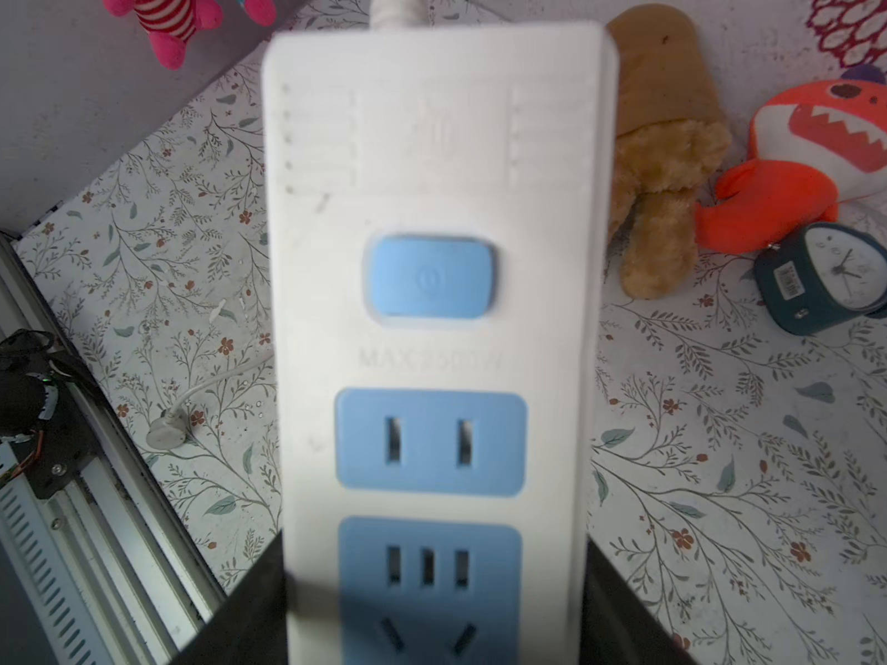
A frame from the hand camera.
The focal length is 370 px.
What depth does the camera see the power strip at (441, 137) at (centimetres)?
Roughly 5.6 cm.
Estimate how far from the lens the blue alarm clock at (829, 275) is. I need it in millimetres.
Roughly 330 mm.
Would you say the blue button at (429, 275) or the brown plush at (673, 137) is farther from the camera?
The brown plush.
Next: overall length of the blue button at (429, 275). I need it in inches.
Roughly 0.8 in.
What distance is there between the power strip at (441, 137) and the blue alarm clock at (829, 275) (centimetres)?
Roughly 44.7 cm.
